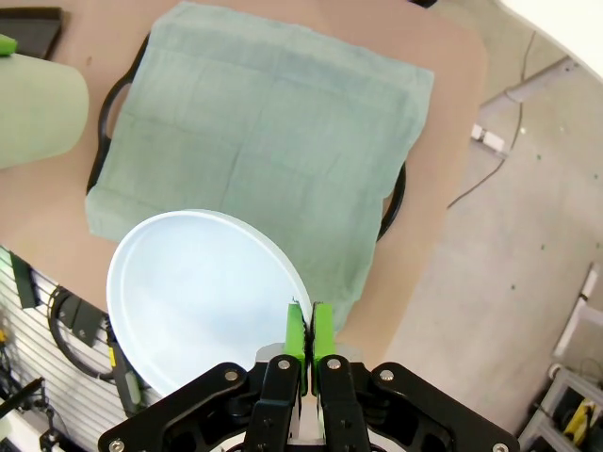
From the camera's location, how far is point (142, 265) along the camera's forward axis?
0.560 ft

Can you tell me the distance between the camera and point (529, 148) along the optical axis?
51.16 inches

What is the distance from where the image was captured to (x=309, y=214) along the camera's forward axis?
42.4cm

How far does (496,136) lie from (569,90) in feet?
2.024

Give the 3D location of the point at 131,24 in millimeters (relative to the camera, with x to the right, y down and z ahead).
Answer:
(-275, -328, 418)

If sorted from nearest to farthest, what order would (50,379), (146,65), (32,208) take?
(146,65)
(32,208)
(50,379)

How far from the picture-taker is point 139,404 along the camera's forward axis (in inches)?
22.84

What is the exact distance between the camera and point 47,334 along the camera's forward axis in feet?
2.000

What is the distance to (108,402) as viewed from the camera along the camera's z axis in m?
0.618

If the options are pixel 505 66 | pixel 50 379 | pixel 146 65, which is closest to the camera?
pixel 146 65

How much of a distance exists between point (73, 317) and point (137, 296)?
590mm

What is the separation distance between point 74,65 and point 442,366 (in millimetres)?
1634

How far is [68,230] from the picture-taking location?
44.4 cm

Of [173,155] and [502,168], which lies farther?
[502,168]

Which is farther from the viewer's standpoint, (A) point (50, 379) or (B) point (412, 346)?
(B) point (412, 346)

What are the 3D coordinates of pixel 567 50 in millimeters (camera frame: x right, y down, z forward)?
(477, -333, 424)

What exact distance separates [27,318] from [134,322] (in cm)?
72.6

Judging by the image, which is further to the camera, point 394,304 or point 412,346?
point 412,346

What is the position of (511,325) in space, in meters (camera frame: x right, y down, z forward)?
(0.955, 0.430, 1.357)

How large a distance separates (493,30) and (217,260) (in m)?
1.705

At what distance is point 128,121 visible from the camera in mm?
415

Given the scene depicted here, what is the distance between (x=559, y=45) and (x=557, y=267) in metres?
1.279

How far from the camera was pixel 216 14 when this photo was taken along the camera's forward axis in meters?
0.408
